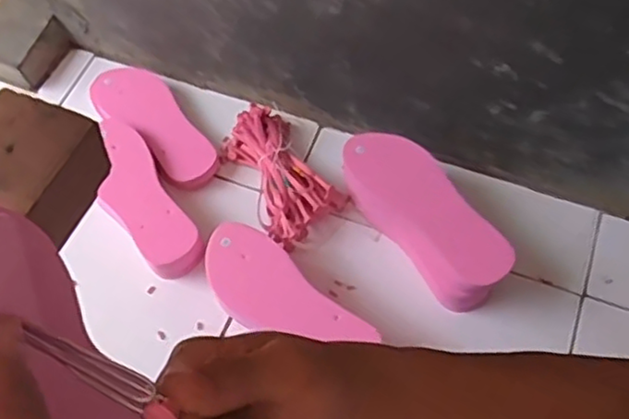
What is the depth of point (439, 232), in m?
0.809
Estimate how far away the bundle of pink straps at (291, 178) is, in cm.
93.6
